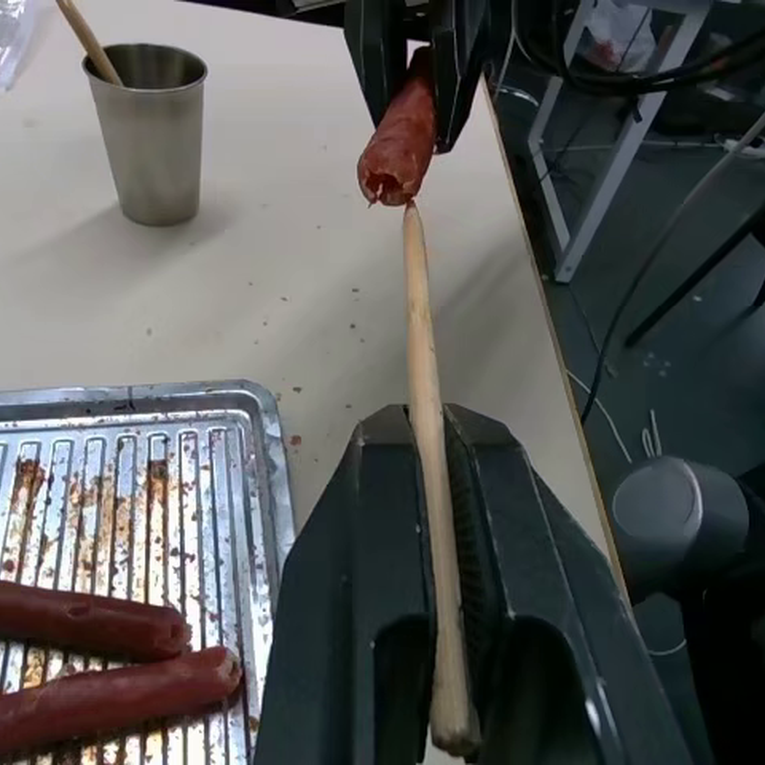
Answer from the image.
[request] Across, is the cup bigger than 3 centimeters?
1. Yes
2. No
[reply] 1. Yes
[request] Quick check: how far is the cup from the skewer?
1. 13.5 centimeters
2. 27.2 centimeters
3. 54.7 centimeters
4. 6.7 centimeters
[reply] 2. 27.2 centimeters
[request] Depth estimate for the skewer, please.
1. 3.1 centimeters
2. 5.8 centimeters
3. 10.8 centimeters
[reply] 3. 10.8 centimeters
